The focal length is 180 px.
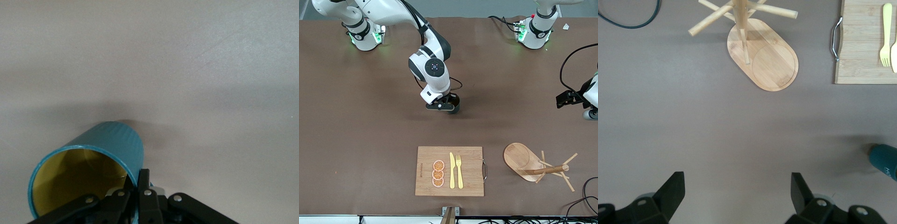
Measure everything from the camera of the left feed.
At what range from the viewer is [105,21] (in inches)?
8.43

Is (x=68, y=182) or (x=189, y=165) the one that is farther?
(x=189, y=165)

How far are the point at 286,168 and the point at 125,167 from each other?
0.741 feet

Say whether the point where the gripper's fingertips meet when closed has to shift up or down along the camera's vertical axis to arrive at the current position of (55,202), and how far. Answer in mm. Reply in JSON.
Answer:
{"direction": "down", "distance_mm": 19}

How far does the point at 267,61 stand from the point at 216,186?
0.569ft

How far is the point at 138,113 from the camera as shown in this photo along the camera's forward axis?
23.5 cm

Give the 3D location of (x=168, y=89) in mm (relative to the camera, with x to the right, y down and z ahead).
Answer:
(22, -29, 228)

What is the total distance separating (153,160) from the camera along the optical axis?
0.798 feet

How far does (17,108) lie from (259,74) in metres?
0.316

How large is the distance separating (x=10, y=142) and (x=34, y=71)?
0.108 metres

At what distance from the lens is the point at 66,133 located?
0.244 meters

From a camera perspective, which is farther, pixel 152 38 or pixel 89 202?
pixel 152 38

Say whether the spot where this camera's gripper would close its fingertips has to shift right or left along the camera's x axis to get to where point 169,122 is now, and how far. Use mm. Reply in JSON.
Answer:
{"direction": "right", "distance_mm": 35}

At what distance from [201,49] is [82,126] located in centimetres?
18.1

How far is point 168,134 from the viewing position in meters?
0.238

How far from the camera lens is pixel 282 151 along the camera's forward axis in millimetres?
233

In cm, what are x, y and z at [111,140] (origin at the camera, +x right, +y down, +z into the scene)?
(-3.3, 2.3, 15.3)

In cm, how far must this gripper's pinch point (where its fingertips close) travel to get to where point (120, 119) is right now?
9.2

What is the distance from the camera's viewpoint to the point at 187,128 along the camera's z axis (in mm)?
235

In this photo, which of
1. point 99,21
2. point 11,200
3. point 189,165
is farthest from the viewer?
point 11,200

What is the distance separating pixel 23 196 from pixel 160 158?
21.6 cm

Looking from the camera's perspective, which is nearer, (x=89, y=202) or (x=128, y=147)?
(x=89, y=202)

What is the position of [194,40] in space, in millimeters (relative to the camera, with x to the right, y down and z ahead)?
(53, -87, 216)

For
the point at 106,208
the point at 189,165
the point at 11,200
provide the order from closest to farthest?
the point at 106,208 < the point at 189,165 < the point at 11,200

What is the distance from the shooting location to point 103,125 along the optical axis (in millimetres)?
204

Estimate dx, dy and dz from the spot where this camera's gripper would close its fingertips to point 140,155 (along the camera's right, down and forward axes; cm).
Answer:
(0.1, -1.7, 1.8)

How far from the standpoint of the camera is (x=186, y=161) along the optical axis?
242 millimetres
